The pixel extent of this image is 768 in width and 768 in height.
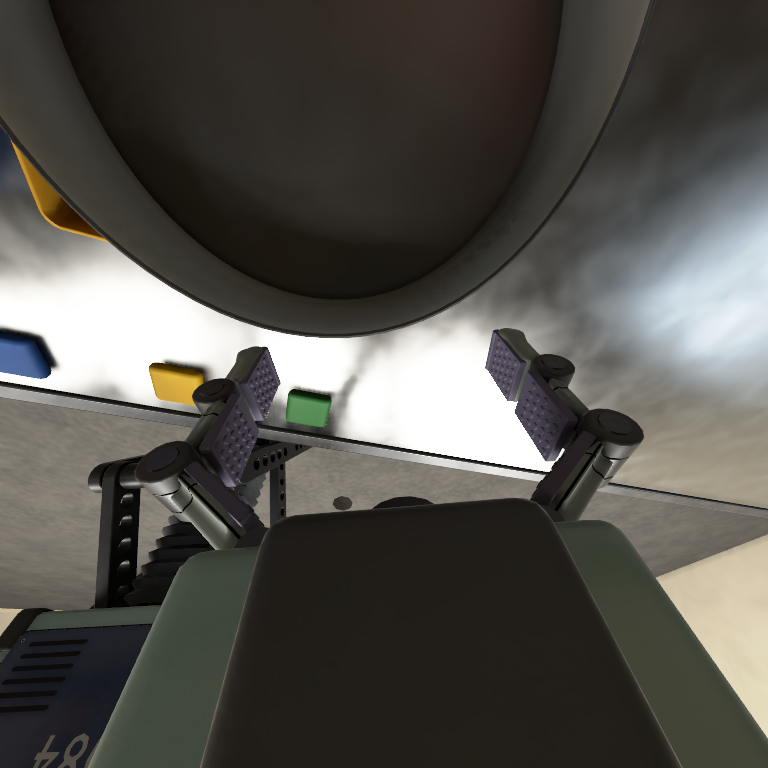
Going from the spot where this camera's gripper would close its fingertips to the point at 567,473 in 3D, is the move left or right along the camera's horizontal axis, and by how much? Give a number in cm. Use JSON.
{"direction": "right", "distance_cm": 4.8}

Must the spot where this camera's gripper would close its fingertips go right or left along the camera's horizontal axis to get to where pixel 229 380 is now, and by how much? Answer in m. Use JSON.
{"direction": "left", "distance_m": 0.060}

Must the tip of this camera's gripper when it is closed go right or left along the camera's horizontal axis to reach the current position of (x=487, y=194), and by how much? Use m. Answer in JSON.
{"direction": "right", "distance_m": 0.068}

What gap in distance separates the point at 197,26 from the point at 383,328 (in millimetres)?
171

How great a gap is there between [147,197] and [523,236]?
0.219 m

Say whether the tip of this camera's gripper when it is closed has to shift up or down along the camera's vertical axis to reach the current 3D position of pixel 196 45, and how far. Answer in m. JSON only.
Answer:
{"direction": "up", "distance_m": 0.156}

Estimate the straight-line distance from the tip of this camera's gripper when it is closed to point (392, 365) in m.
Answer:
0.167

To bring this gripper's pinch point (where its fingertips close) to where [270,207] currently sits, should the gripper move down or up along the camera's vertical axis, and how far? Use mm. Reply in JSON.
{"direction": "up", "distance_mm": 96}

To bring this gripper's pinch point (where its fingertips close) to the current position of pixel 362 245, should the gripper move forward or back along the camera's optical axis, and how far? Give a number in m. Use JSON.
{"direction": "forward", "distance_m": 0.049}

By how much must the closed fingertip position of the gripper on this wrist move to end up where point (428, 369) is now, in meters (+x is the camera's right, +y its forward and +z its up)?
(0.051, 0.171, 0.002)

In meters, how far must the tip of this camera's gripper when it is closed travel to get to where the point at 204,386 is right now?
0.077

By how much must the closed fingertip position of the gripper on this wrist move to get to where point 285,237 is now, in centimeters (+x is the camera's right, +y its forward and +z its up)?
(-6.3, 4.3, 8.2)

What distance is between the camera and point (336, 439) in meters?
0.376

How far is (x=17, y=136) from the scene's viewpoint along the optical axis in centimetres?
11.7

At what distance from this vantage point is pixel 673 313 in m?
0.277

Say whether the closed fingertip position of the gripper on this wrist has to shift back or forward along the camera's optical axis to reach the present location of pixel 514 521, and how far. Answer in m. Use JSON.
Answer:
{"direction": "back", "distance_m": 0.111}

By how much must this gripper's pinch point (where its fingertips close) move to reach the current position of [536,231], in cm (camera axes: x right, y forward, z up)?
(8.4, 1.3, 6.9)

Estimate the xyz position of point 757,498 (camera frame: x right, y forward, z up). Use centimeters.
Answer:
(70.4, 52.5, -21.6)

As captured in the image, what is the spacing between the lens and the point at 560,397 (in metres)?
0.096

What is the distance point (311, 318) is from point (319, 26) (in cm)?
14.4
